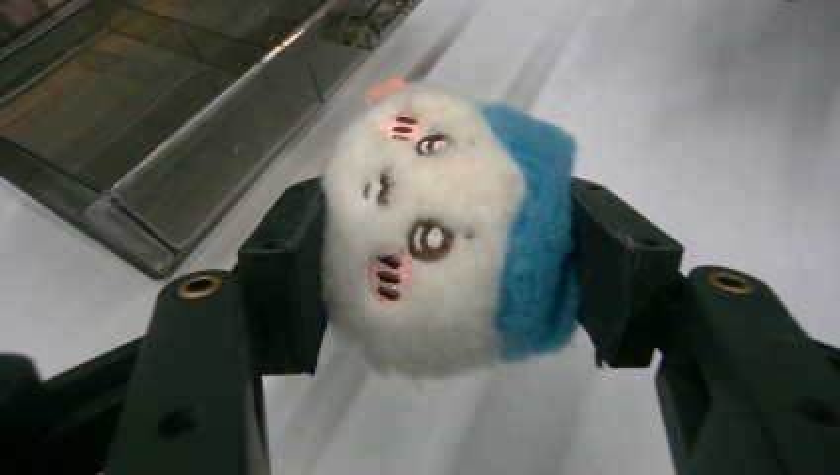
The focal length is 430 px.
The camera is 165 mm above the table.
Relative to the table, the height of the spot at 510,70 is 0 mm.
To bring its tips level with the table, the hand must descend 77 mm.
